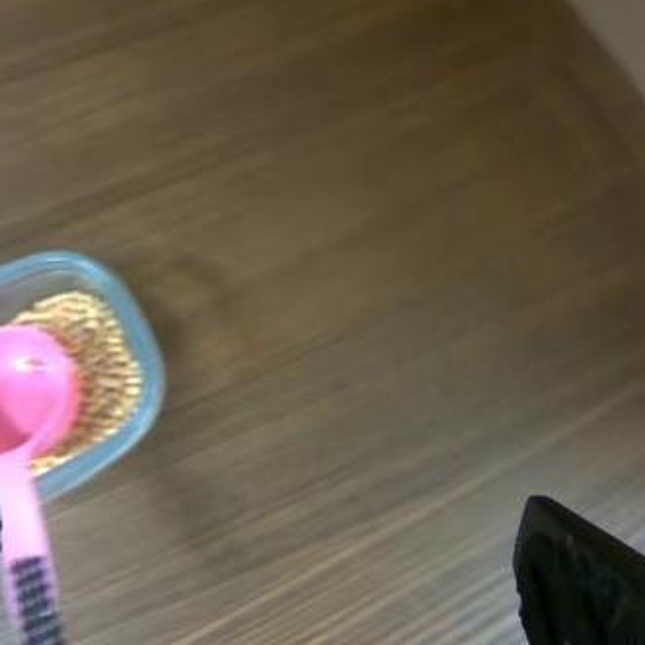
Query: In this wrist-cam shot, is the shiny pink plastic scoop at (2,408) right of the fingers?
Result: No.
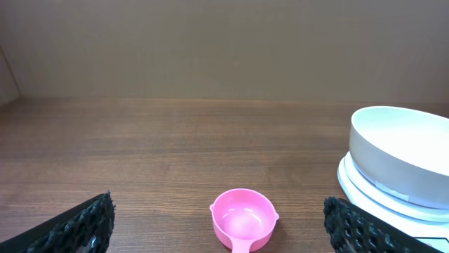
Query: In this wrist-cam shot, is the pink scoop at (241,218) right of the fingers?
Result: Yes.
